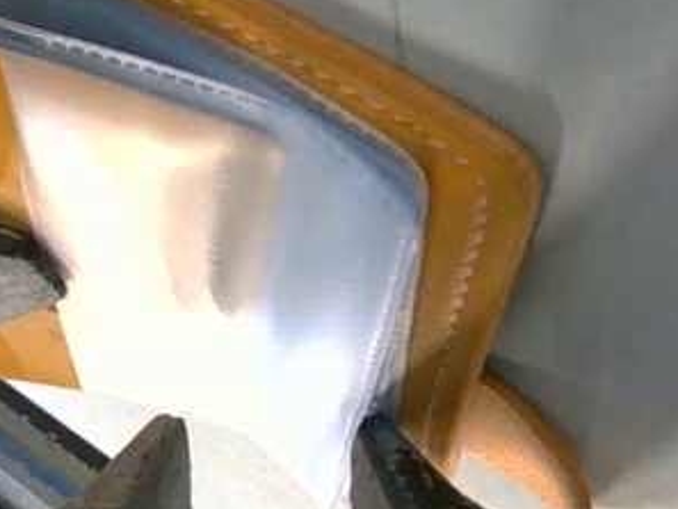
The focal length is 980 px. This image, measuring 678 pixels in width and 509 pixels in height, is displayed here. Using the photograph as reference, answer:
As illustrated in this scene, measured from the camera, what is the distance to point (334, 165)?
10.1cm

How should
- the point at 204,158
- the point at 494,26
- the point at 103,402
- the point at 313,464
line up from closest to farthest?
the point at 494,26 → the point at 204,158 → the point at 313,464 → the point at 103,402

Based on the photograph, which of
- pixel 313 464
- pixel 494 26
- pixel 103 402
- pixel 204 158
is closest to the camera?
pixel 494 26

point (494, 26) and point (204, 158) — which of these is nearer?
point (494, 26)

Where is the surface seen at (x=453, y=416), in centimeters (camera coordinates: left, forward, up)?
(-1.4, 12.2, -2.0)

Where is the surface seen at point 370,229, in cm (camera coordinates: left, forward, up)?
(-0.3, 10.3, 0.2)

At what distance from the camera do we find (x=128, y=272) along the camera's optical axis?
136 mm

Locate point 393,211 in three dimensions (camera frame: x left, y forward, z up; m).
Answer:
(-0.005, 0.099, 0.004)

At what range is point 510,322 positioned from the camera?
0.11m

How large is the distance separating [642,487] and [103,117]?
0.08 metres

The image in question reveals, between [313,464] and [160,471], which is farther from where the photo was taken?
[313,464]

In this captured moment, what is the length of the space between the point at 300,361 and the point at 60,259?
1.48 inches

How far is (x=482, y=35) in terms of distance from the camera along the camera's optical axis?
0.08 meters

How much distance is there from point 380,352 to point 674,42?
5.5 cm

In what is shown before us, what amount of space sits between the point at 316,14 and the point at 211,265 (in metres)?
0.04

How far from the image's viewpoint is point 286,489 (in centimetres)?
20.6

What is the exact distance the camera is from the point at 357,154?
98mm

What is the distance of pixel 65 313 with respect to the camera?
0.488 feet

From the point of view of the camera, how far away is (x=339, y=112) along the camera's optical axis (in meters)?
0.10

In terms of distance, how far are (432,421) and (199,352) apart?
40 mm

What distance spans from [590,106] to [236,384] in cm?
8.5

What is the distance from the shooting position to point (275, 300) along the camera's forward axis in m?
0.13
